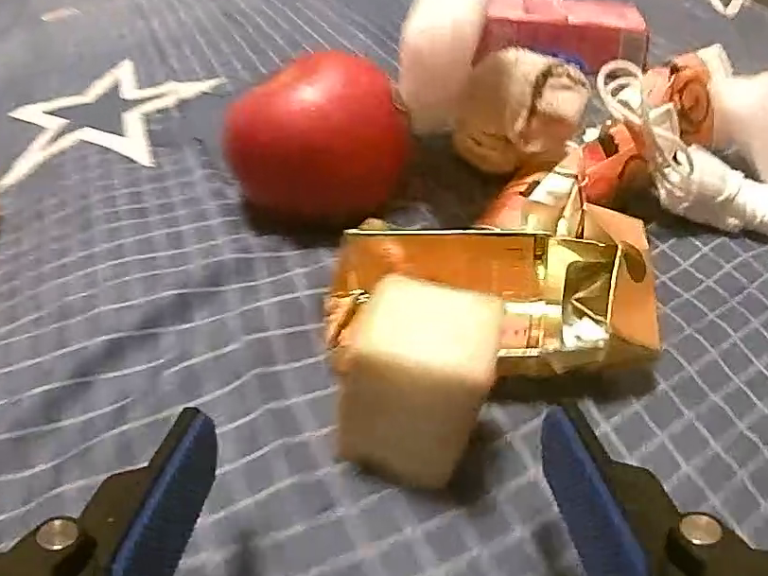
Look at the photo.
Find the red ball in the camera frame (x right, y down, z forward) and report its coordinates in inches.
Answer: (-0.9, -2.0, 8.2)
